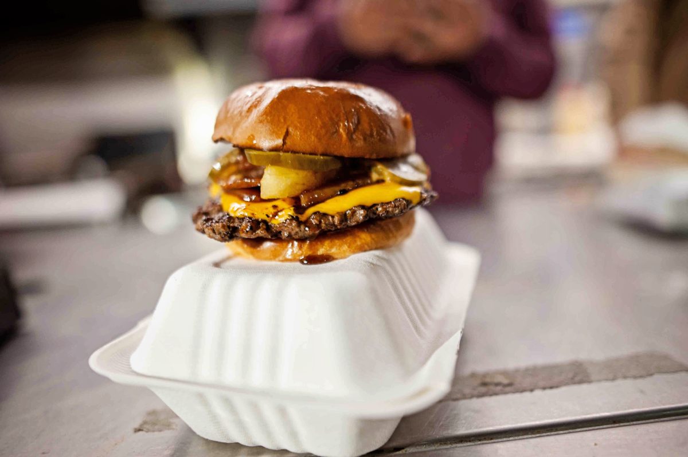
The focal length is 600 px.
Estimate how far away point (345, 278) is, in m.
0.282
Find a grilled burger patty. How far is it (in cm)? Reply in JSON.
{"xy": [295, 225], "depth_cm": 30.6}
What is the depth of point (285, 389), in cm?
26.4
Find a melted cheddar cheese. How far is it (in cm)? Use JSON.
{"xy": [324, 207], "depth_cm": 31.7}
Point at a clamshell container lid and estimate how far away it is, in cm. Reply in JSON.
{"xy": [309, 319], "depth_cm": 27.4}
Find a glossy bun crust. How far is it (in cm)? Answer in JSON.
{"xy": [316, 119], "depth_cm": 30.4}
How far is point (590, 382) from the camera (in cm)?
33.0
